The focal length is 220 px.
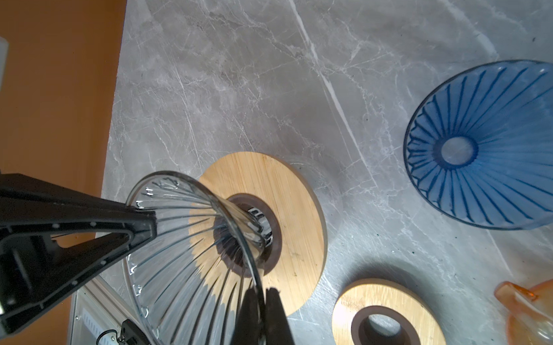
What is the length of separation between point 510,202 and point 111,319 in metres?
0.667

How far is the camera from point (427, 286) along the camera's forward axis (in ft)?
0.749

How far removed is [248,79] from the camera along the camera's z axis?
302 mm

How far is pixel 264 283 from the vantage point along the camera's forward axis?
0.533ft

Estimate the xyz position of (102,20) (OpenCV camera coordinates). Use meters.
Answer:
(-0.343, -0.281, 0.423)

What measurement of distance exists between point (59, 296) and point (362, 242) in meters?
0.251

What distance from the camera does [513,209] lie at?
0.150 metres

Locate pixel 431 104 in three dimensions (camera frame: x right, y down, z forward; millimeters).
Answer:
(106, -44, 159)

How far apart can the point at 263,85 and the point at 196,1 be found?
17.6cm

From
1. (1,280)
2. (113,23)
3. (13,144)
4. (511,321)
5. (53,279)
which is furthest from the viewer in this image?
(113,23)

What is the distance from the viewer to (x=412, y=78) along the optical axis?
225mm

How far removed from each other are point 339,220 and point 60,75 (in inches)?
21.17

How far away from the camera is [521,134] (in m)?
0.173

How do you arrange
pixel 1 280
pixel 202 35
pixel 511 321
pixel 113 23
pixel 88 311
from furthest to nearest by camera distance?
pixel 88 311
pixel 113 23
pixel 202 35
pixel 511 321
pixel 1 280

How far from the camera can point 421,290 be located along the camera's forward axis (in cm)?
23.1

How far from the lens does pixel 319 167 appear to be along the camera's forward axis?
0.267 metres

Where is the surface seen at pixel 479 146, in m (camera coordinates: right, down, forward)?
(0.172, -0.021, 0.199)

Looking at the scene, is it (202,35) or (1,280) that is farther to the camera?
(202,35)

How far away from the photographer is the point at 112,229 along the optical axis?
123 millimetres

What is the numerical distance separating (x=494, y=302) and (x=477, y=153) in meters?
0.125

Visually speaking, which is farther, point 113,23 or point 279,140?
point 113,23

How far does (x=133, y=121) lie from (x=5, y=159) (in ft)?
0.719
